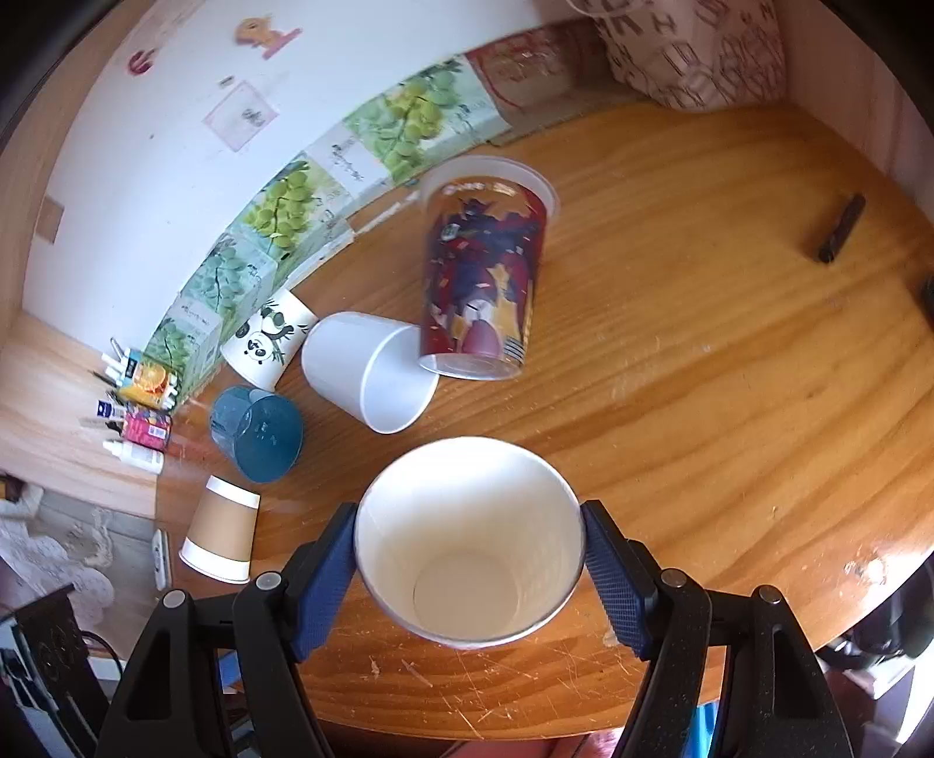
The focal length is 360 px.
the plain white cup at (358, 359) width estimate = 5.9 centimetres.
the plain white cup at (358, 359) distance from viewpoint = 18.9 centimetres.
